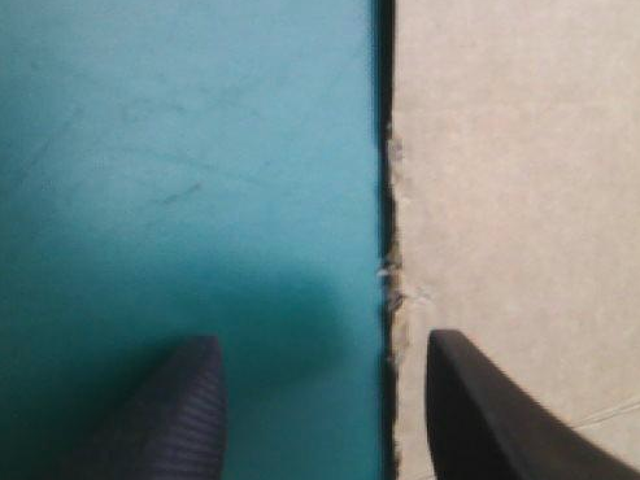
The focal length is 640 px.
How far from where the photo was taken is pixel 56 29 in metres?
0.103

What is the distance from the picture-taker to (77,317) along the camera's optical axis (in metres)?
0.112

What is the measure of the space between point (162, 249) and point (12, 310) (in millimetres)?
26

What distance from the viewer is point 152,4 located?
0.355ft

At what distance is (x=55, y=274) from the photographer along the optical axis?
0.358ft

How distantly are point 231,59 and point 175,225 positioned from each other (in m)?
0.032

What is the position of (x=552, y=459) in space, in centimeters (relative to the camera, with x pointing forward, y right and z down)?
(7.6, 2.7, 2.5)

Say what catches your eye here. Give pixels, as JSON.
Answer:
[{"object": "box", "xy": [556, 165]}]

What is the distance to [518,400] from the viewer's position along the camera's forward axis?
0.298ft

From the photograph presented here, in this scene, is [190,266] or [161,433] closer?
[161,433]

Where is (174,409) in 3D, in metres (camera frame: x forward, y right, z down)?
(0.091, -0.020, 0.024)

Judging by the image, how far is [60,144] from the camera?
0.106 m

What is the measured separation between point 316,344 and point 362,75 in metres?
0.056

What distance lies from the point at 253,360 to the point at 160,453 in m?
0.048

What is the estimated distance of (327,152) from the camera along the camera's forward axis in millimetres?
128

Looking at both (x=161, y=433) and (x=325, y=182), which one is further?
(x=325, y=182)

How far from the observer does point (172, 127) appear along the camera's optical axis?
11.3cm
